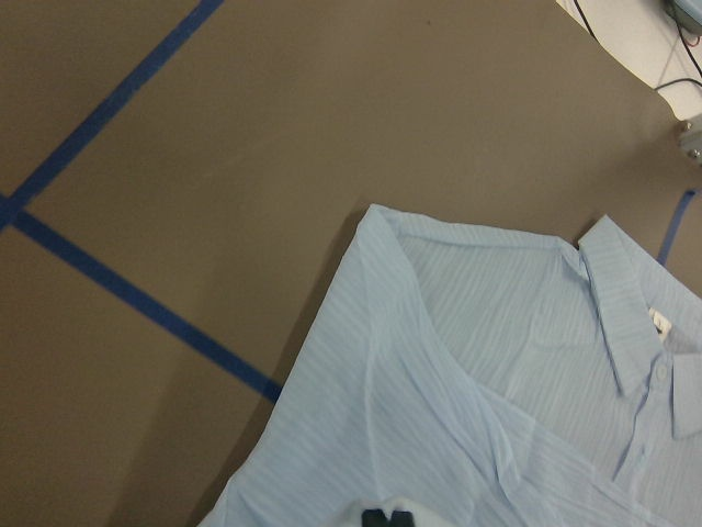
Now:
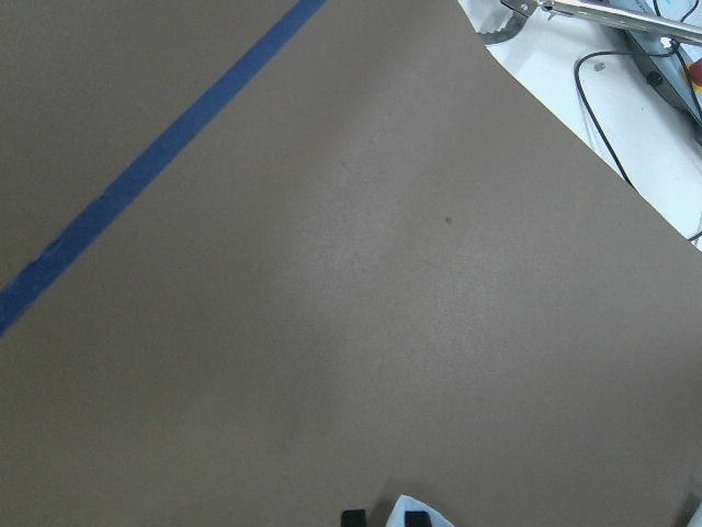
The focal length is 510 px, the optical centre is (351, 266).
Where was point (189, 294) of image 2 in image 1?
[266, 49]
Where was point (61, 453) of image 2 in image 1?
[206, 120]
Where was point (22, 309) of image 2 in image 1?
[180, 45]
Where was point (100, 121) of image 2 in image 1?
out of view
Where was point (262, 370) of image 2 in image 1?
[309, 97]
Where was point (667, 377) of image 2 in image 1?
[585, 147]
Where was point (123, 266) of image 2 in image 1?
[229, 29]
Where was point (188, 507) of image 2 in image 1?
[271, 158]
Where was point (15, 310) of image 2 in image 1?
[176, 45]
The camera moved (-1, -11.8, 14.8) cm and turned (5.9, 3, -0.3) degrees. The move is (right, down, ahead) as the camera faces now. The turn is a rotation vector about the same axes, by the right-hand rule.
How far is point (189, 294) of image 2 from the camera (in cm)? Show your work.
Match in image 1: (266, 49)
Lens distortion: small
With the camera's turn undone = (266, 49) rotated by (-5.9, -3, 0.3) degrees = (243, 106)
Disparity in y = 106 - 294 = -188 px
Pixels from centre = 106 - 266 = -160 px
Depth = (focal length * move down - pixels from centre * move ahead) / disparity = (510 * (-11.8) - (-160) * 14.8) / (-188) = (-6018 - (-2368)) / (-188) = -3650 / (-188) = 19.4 cm
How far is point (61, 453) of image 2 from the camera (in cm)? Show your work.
Match in image 1: (206, 120)
Lens distortion: small
With the camera's turn undone = (206, 120) rotated by (-5.9, -3, 0.3) degrees = (181, 173)
Disparity in y = 173 - 453 = -280 px
Pixels from centre = 173 - 266 = -93 px
Depth = (focal length * move down - pixels from centre * move ahead) / disparity = (510 * (-11.8) - (-93) * 14.8) / (-280) = (-6018 - (-1376.4)) / (-280) = -4641.6 / (-280) = 16.6 cm
